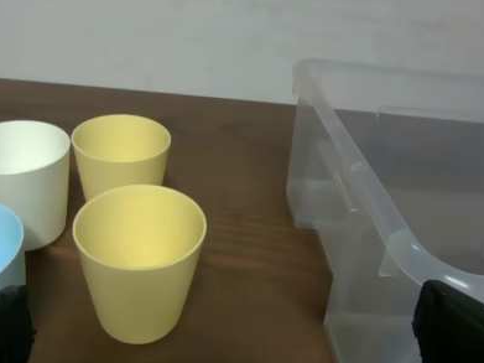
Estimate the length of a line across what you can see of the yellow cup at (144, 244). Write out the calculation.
Real size ≈ 9.8 cm
Opposite edges: (127, 186), (169, 330)
Size in pixels = √((169 - 127)² + (330 - 186)²) = 150 px
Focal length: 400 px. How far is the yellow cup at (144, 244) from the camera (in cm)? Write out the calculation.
Depth = focal length × real size / size in pixels = 400 × 9.8 / 150 = 26.1 cm
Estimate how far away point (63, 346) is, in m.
0.25
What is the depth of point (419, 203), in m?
0.42
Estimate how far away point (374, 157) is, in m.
0.43
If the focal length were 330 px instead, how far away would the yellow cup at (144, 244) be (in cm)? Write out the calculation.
Depth = focal length × real size / size in pixels = 330 × 9.8 / 150 = 21.6 cm
